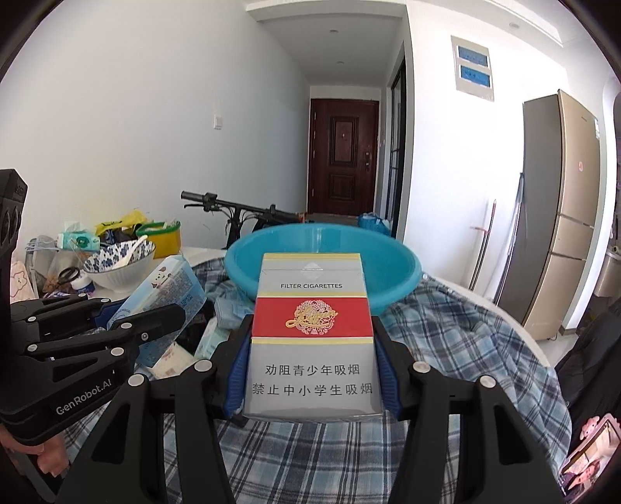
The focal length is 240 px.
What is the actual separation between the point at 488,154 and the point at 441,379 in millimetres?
1762

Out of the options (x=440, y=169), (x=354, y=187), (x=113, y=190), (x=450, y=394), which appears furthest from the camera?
(x=354, y=187)

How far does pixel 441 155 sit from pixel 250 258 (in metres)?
1.448

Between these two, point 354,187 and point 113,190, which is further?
point 354,187

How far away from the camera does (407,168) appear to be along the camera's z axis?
151.5 centimetres

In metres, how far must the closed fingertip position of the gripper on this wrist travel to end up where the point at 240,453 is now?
0.167

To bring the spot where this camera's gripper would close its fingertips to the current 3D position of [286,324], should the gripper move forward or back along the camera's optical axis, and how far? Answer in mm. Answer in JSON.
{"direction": "back", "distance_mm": 29}

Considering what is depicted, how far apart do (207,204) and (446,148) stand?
1436 mm

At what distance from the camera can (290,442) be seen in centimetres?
18.2

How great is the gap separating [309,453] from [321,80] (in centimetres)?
423.7

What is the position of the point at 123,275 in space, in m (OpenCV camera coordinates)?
(-0.358, 0.032, 0.359)

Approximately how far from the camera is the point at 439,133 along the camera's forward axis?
3.985ft

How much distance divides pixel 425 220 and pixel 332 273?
159.3 centimetres

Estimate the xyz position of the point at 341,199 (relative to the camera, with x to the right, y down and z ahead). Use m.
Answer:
(0.599, -1.092, 4.299)

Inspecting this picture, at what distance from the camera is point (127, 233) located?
0.582 m

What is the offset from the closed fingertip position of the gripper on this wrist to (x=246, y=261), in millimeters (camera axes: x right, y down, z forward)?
(-112, -33, 285)

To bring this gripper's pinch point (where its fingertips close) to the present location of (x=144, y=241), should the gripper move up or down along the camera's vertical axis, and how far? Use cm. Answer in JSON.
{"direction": "up", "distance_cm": 7.8}

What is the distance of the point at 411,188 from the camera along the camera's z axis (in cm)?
142.8

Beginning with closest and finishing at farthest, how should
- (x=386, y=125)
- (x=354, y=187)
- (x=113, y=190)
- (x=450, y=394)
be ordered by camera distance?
(x=450, y=394) → (x=113, y=190) → (x=386, y=125) → (x=354, y=187)

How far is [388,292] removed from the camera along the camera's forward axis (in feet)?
0.917

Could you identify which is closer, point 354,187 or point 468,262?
point 468,262

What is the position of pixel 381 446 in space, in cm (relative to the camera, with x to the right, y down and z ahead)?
(7.2, 18.6, 17.4)

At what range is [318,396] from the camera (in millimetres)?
80

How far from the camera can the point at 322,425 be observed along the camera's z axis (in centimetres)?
20.2

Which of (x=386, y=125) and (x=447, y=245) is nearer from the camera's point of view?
(x=447, y=245)

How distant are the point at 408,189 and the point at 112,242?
1.637 meters

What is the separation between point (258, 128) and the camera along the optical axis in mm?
1946
